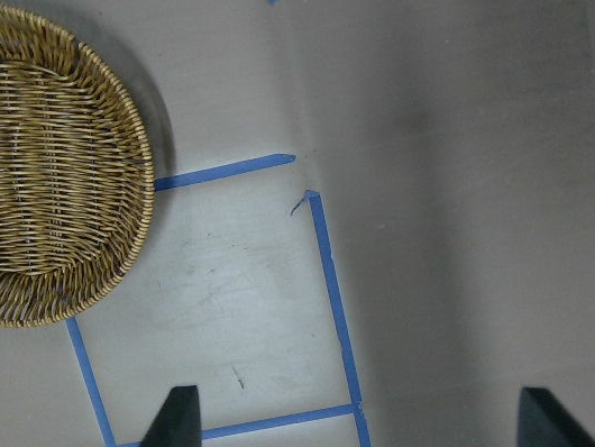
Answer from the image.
does point (248, 161) exceed 230 millimeters in distance from the camera
Yes or no? yes
What's the depth to point (243, 25)? From where the picture was taken, point (243, 25) is about 414 millimeters away.
Estimate how far from the lens point (494, 352) is. Point (494, 352) is at a depth of 469 millimeters.
Roughly how much farther back than point (152, 184) is point (496, 434)? The depth gap between point (152, 184) and the farther point (496, 434) is 85 millimeters.
